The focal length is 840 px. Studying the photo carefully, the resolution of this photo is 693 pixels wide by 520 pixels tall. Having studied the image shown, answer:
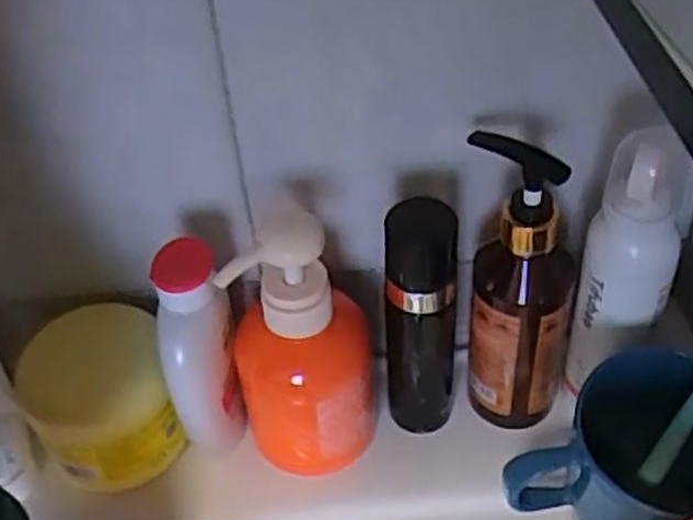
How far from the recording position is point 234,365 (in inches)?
17.80

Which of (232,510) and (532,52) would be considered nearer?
(532,52)

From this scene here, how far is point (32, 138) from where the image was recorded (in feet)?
1.363

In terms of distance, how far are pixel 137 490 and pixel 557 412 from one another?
0.242 m

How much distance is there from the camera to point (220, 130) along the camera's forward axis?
1.361ft

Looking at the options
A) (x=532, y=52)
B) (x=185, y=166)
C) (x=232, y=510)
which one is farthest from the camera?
(x=232, y=510)

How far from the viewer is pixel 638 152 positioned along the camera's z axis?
0.365 m

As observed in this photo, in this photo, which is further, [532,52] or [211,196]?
[211,196]

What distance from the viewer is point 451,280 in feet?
1.356

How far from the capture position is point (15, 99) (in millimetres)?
399

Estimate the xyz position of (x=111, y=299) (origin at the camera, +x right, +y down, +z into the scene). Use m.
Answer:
(-0.135, 0.022, 0.485)

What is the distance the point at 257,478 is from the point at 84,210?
0.178 metres

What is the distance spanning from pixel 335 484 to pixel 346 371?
0.085m

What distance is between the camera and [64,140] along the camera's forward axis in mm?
417

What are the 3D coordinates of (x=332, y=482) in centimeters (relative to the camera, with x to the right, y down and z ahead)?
(-0.8, 12.5, 48.5)

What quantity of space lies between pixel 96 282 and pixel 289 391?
0.132 meters

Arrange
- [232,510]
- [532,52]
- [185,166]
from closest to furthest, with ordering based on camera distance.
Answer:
[532,52]
[185,166]
[232,510]

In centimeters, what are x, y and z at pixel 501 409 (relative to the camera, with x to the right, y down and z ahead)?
(8.8, 8.4, 48.1)

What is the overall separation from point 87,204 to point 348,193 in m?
0.139

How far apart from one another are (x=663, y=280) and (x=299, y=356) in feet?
0.597

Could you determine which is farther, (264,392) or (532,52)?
(264,392)

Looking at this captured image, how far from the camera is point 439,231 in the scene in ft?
1.290

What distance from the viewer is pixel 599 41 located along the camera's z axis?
0.370m
